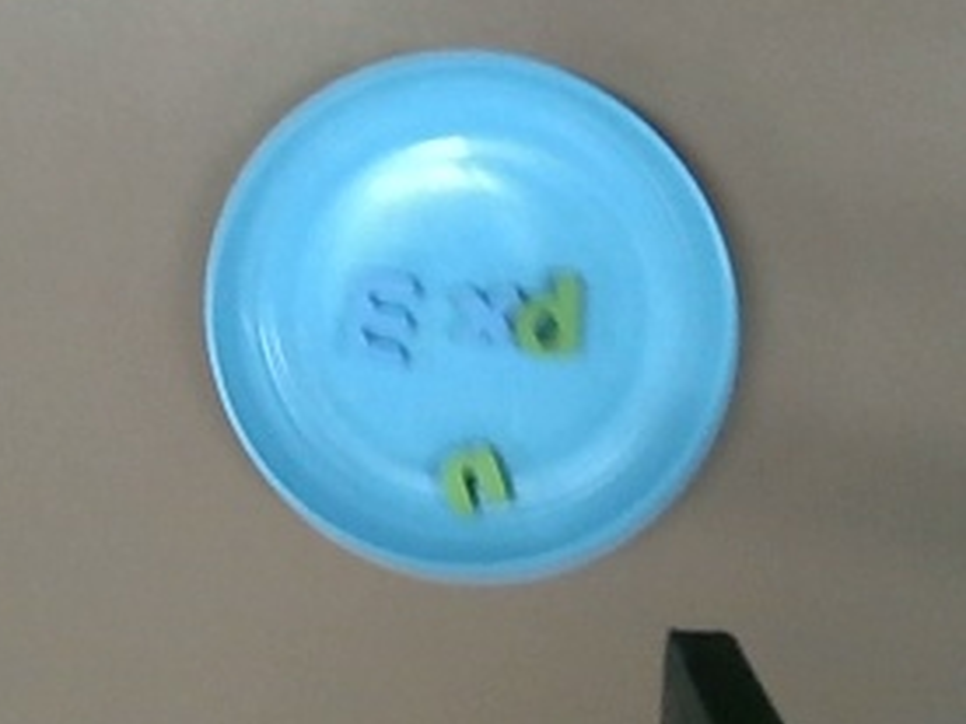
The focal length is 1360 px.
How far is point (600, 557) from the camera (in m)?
0.533
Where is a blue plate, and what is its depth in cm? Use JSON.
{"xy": [470, 309], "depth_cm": 52.5}
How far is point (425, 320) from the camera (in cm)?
53.1
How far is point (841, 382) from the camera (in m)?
0.511
